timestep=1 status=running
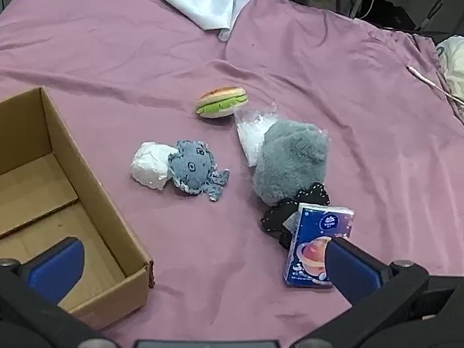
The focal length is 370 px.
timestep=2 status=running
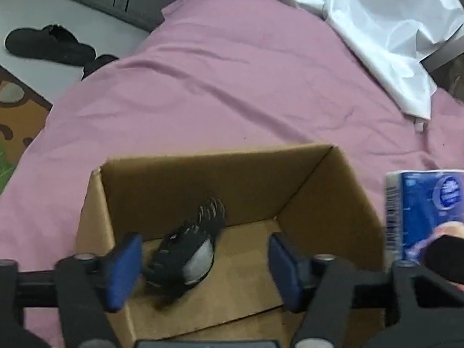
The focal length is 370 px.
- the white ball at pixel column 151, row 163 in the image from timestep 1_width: 3.8 centimetres
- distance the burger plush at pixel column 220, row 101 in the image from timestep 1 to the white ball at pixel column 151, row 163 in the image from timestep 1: 11.3 centimetres
